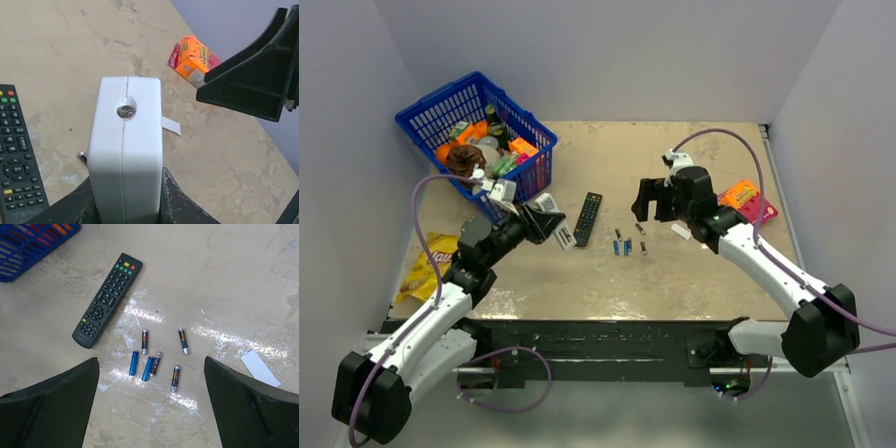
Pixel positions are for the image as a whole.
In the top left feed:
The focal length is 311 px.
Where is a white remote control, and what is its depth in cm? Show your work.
Location: (128, 160)
Endpoints: (93, 191), (160, 191)
Apparent span = 160 - 93 = 67 px
Physical span ≈ 1.8 cm
Distance = focal length · physical span / apparent span = 311 · 1.8 / 67 = 8.4 cm
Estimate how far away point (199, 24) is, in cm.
85.8
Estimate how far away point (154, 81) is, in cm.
9.3
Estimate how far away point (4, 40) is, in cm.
43.2
